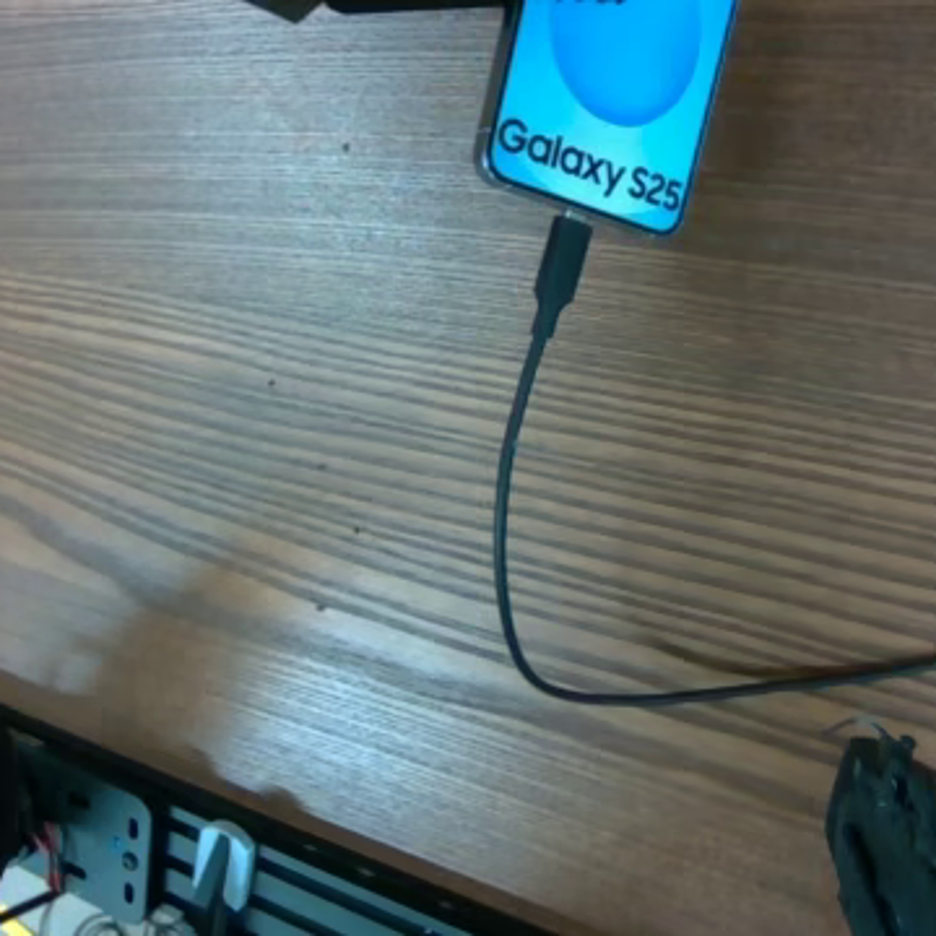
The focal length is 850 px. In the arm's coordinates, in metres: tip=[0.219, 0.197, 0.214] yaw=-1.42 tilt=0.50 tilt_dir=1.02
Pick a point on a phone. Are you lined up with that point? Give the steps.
Phone: at (599, 118)
Spot straight below the gripper: (675, 499)
Error right in the picture: about -0.015 m
Error up in the picture: about 0.114 m
Picture right, in the arm's axes = (cos(yaw), sin(yaw)) = (cos(-1.42), sin(-1.42)) = (0.150, -0.989)
Picture up, in the arm's axes = (-sin(yaw), cos(yaw)) = (0.989, 0.150)
Move = error right * picture right + error up * picture up = -0.015 * (0.150, -0.989) + 0.114 * (0.989, 0.150) = (0.110, 0.032) m
Goal = tip + move = (0.219, 0.197) + (0.110, 0.032) = (0.329, 0.229) m
Distance to move = sqrt(0.110^2 + 0.032^2) = 0.115 m
Lined up (within 0.02 m)? 0.115 >= 0.02, so no
